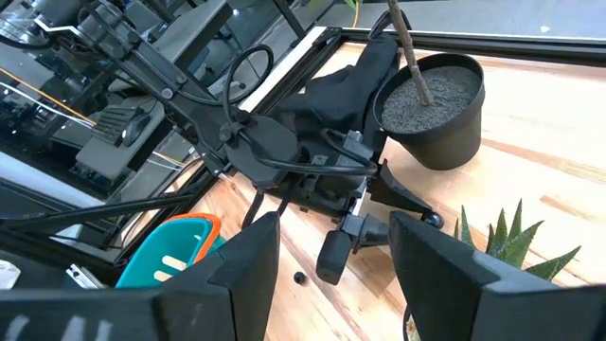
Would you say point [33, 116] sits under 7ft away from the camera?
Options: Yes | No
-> No
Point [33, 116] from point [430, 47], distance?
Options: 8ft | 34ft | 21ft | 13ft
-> 13ft
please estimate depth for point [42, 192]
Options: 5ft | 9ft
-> 9ft
